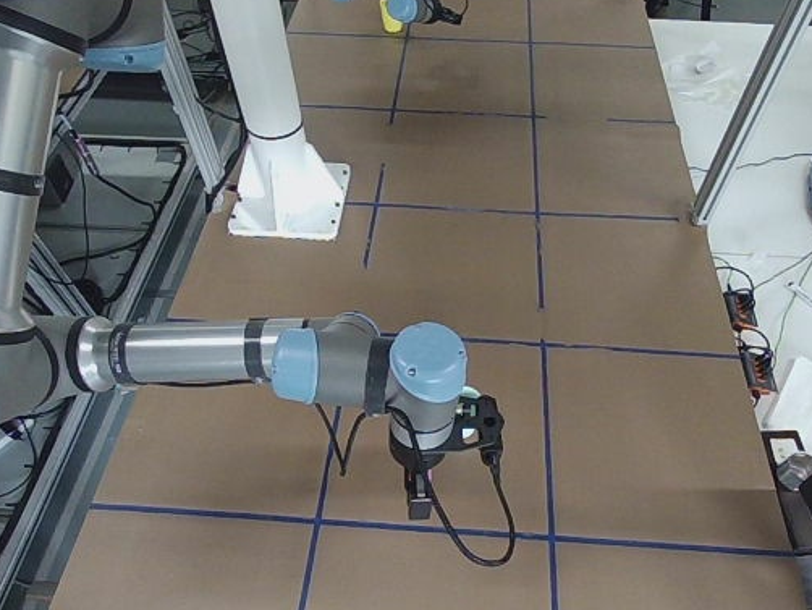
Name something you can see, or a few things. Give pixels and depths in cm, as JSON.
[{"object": "clear plastic bag", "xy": [704, 76], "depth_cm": 194.9}, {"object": "aluminium frame post", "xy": [803, 5], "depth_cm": 101.8}]
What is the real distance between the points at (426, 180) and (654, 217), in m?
0.572
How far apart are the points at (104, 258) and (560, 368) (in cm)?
197.5
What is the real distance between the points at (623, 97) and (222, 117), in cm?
114.7
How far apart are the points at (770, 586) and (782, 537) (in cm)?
9.2
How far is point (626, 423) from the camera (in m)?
1.128
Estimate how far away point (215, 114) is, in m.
1.326
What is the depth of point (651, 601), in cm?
95.0
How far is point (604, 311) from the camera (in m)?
1.292
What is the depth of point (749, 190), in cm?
168.0
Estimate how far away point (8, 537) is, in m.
1.724
